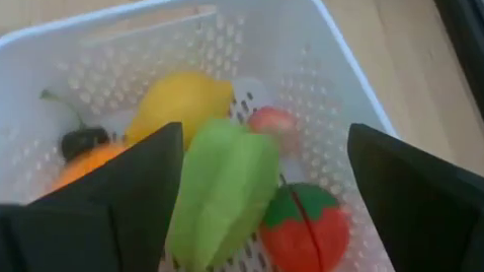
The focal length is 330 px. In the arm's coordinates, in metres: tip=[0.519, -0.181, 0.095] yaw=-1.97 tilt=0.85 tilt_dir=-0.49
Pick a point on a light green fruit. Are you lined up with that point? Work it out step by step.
Light green fruit: at (225, 187)
Going straight down, the gripper lands at: (242, 175)
Gap right in the image ≈ -0.008 m
Gap up in the image ≈ -0.004 m
Image right, in the arm's axes = (cos(yaw), sin(yaw)) = (cos(-1.97), sin(-1.97)) = (-0.389, -0.921)
Image up, in the arm's axes = (-sin(yaw), cos(yaw)) = (0.921, -0.389)
Move = gap right × image right + gap up × image up = -0.008 × (-0.389, -0.921) + (-0.004) × (0.921, -0.389) = (-0.001, 0.009) m
New position = tip + move = (0.519, -0.181) + (-0.001, 0.009) = (0.518, -0.172) m
Length of the move = √((-0.001)² + 0.009²) = 0.009 m
Lined up (within 0.02 m)? 0.009 < 0.02, so yes
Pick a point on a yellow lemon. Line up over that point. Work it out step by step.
Yellow lemon: at (179, 103)
Going straight down, the gripper lands at: (242, 175)
Gap right in the image ≈ -0.031 m
Gap up in the image ≈ 0.037 m
Image right, in the arm's axes = (cos(yaw), sin(yaw)) = (cos(-1.97), sin(-1.97)) = (-0.389, -0.921)
Image up, in the arm's axes = (-sin(yaw), cos(yaw)) = (0.921, -0.389)
Move = gap right × image right + gap up × image up = -0.031 × (-0.389, -0.921) + 0.037 × (0.921, -0.389) = (0.046, 0.014) m
New position = tip + move = (0.519, -0.181) + (0.046, 0.014) = (0.565, -0.167) m
Length of the move = √(0.046² + 0.014²) = 0.048 m
Lined up before moving (within 0.02 m)? 0.048 ≥ 0.02, so no
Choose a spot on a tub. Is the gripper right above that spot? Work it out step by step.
Tub: at (28, 60)
Going straight down, the gripper lands at: (242, 175)
Gap right in the image ≈ -0.093 m
Gap up in the image ≈ 0.040 m
Image right, in the arm's axes = (cos(yaw), sin(yaw)) = (cos(-1.97), sin(-1.97)) = (-0.389, -0.921)
Image up, in the arm's axes = (-sin(yaw), cos(yaw)) = (0.921, -0.389)
Move = gap right × image right + gap up × image up = -0.093 × (-0.389, -0.921) + 0.040 × (0.921, -0.389) = (0.073, 0.070) m
New position = tip + move = (0.519, -0.181) + (0.073, 0.070) = (0.592, -0.111) m
Length of the move = √(0.073² + 0.070²) = 0.101 m
Lined up (within 0.02 m)? 0.101 ≥ 0.02, so no
